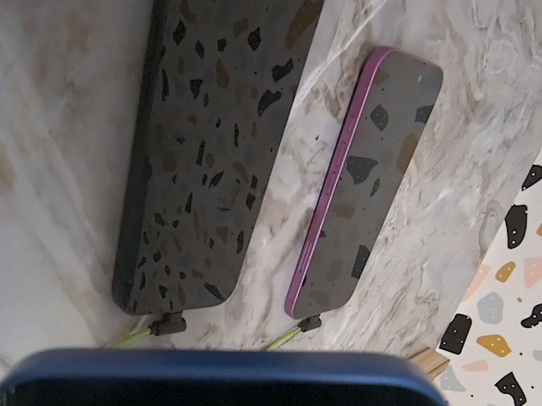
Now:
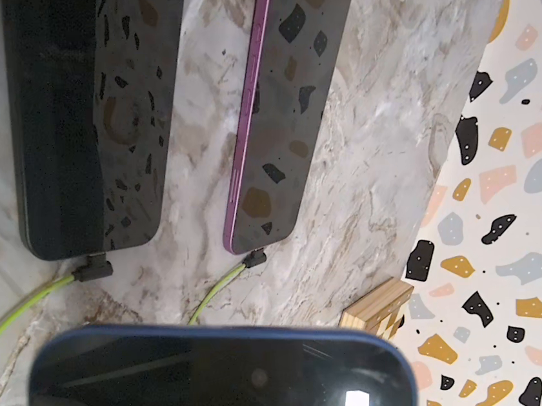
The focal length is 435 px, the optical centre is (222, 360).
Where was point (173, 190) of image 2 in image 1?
[250, 256]
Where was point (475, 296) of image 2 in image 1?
[509, 376]
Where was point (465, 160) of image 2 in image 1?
[511, 244]
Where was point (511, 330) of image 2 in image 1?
out of view
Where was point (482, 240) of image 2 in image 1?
[522, 322]
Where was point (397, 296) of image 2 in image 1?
[433, 367]
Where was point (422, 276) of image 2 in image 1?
[457, 349]
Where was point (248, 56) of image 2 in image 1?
[338, 142]
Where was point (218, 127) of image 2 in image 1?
[299, 202]
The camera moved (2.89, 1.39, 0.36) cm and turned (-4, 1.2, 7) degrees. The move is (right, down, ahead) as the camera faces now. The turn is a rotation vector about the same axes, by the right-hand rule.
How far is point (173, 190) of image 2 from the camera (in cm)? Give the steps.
Same point in image 1: (250, 256)
Lens distortion: small, but non-square pixels can throw off triangulation
Estimated depth ≈ 23.2 cm
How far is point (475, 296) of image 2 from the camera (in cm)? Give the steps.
Same point in image 1: (509, 376)
Lens distortion: small
With the camera's turn undone = (509, 376) rotated by (4, -1.2, -7) degrees = (495, 312)
Disparity in x = 495 - 475 = 20 px
Pixels from centre = 495 - 222 = 273 px
Depth = (focal length * move right - pixels from centre * move ahead) / disparity = (435 * 2.89 - 273 * 0.36) / 20 = (1257.15 - 98.28) / 20 = 1158.87 / 20 = 57.9 cm
